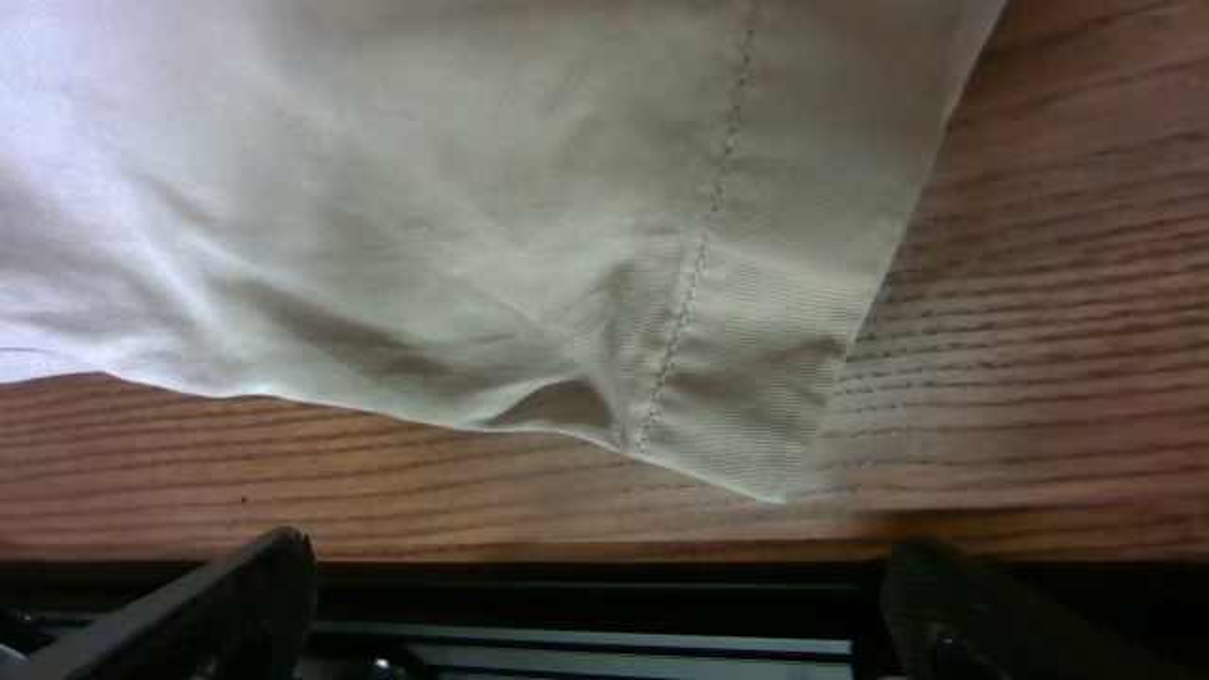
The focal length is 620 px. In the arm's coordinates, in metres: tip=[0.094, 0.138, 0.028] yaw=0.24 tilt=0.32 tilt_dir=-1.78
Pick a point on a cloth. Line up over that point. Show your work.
Cloth: pixel (497, 216)
Going straight down, the gripper lands at: (621, 420)
Offset right in the image ≈ -0.023 m
Offset up in the image ≈ 0.037 m
Image right, in the arm's axes = (cos(yaw), sin(yaw)) = (cos(0.24), sin(0.24)) = (0.971, 0.238)
Image up, in the arm's axes = (-sin(yaw), cos(yaw)) = (-0.238, 0.971)
Move = offset right × image right + offset up × image up = -0.023 × (0.971, 0.238) + 0.037 × (-0.238, 0.971) = (-0.031, 0.030) m
New position = tip + move = (0.094, 0.138) + (-0.031, 0.030) = (0.063, 0.168) m
Distance to move = √((-0.031)² + 0.030²) = 0.043 m
Lined up before moving (within 0.02 m)? 0.043 ≥ 0.02, so no
